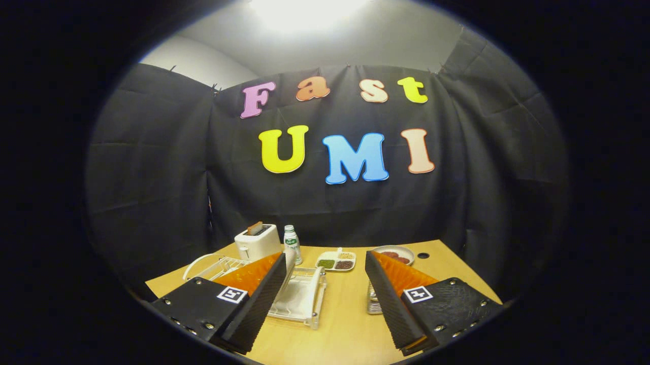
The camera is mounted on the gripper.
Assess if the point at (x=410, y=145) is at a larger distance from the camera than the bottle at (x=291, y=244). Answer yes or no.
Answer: yes
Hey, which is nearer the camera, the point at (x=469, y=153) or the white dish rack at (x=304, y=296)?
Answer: the white dish rack at (x=304, y=296)
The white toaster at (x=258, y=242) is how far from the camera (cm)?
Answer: about 53.5 cm
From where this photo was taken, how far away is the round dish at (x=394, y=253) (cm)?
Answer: about 59.2 cm
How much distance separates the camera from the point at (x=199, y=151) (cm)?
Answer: about 93.5 cm
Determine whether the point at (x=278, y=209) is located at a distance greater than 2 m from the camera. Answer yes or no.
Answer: no
